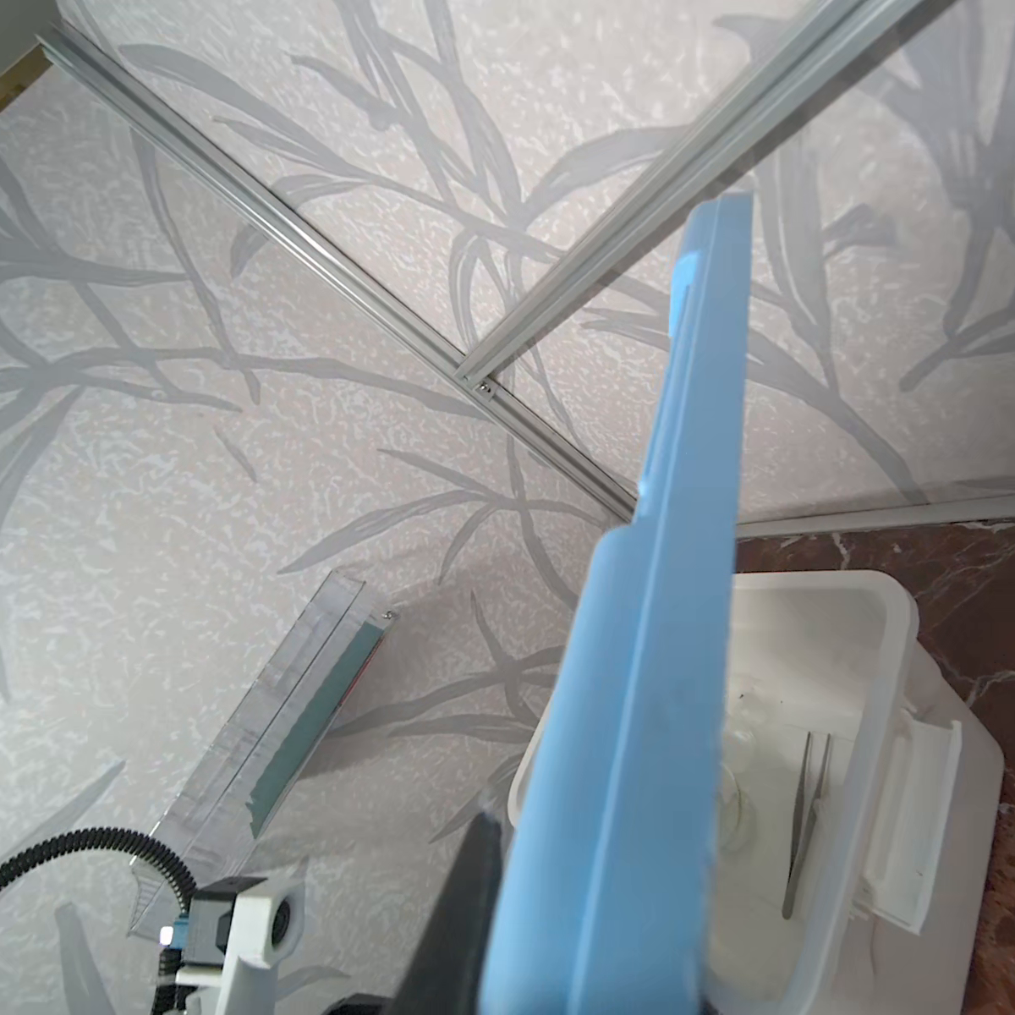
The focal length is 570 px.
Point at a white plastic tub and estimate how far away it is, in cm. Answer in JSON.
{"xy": [834, 671], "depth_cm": 44.5}
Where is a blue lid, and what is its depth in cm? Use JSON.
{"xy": [597, 939], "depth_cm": 5.3}
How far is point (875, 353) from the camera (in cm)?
47.0
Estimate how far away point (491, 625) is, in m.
0.802
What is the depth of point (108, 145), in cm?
65.4
